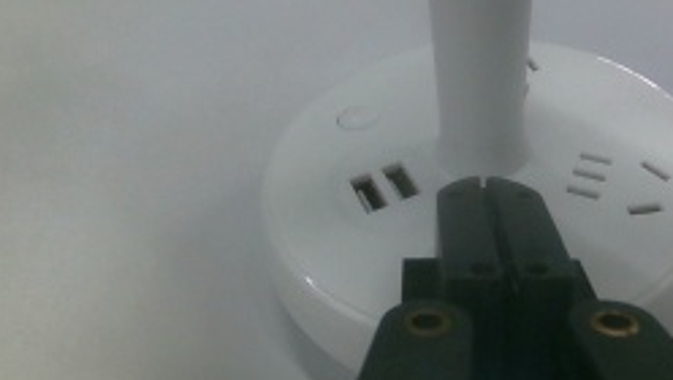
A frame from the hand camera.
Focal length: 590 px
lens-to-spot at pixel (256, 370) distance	14.8 centimetres
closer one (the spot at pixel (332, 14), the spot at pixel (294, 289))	the spot at pixel (294, 289)
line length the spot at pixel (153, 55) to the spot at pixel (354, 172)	16.3 centimetres
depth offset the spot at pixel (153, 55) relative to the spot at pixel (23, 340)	10.7 centimetres
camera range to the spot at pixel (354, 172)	14.9 centimetres
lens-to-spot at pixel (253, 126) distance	22.4 centimetres
